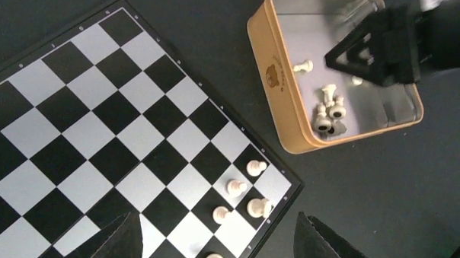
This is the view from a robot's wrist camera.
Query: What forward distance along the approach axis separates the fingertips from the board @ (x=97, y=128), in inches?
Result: 6.5 inches
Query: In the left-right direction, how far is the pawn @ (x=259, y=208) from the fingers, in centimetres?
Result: Right 3.6 centimetres
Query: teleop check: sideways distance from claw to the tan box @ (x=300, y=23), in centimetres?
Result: Right 10.6 centimetres
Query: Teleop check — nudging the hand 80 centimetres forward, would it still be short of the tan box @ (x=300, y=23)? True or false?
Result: False
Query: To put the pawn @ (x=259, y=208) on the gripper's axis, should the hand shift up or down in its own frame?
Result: Down
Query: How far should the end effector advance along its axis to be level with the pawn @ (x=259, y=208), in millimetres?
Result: 149 millimetres
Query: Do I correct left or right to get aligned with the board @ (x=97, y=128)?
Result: Left
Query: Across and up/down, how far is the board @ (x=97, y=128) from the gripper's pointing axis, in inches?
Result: Left 4.3 inches / down 1.7 inches
